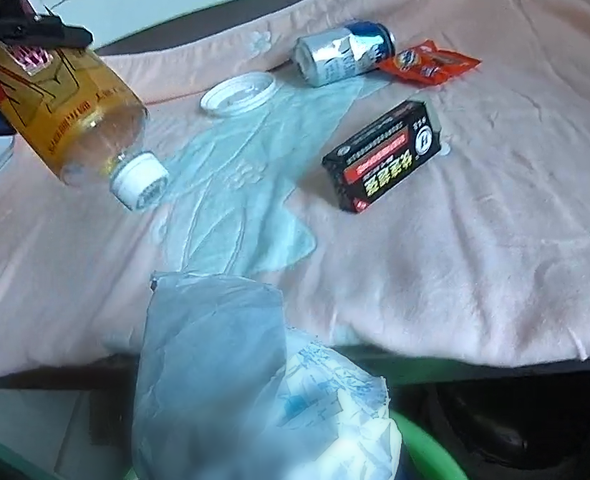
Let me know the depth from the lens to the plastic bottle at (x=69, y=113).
Approx. 8.1 inches

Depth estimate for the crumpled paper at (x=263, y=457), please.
Approx. 3.0 inches

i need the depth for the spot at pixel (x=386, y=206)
Approx. 12.4 inches

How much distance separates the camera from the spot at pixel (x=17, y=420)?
Approx. 22.5 inches

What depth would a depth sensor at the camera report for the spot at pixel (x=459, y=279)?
Approx. 9.4 inches

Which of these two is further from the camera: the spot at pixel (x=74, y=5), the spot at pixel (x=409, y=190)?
The spot at pixel (x=74, y=5)

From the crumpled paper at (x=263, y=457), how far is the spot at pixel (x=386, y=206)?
Approx. 10.2 inches

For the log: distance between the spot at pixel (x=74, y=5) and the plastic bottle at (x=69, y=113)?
Approx. 22.0 inches

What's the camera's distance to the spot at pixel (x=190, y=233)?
Approx. 13.8 inches

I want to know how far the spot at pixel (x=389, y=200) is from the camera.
Approx. 12.6 inches

